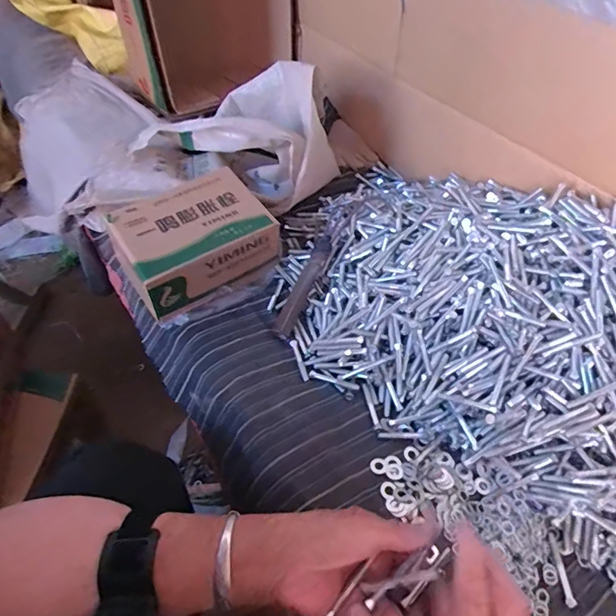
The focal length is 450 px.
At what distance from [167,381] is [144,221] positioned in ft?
0.64

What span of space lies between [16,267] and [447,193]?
103.1 cm

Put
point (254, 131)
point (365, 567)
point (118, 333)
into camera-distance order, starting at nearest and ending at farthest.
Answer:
point (365, 567)
point (254, 131)
point (118, 333)

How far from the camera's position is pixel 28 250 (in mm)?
1157

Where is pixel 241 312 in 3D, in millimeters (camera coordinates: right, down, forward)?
(-83, 6, 563)

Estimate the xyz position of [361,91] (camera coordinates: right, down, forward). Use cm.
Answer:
(10.5, -42.4, 89.2)

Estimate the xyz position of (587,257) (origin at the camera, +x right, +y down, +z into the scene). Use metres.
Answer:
(0.301, -0.054, 0.489)

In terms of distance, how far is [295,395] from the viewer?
48.6 centimetres

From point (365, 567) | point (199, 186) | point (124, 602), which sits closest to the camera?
point (124, 602)

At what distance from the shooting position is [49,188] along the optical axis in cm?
93.7

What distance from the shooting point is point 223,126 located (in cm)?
64.4

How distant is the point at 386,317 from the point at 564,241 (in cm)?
21.2

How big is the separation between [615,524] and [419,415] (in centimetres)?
18.9

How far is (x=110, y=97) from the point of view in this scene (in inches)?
33.76

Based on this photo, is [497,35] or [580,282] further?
[497,35]

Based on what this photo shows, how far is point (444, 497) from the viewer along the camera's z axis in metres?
0.43

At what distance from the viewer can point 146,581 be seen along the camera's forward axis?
11.92 inches

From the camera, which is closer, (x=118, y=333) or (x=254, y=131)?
(x=254, y=131)

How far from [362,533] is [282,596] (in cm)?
6.9

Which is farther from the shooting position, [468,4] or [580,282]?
[468,4]

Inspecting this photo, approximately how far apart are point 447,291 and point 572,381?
0.15 meters

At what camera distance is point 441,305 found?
0.52 meters

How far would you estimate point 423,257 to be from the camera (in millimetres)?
551
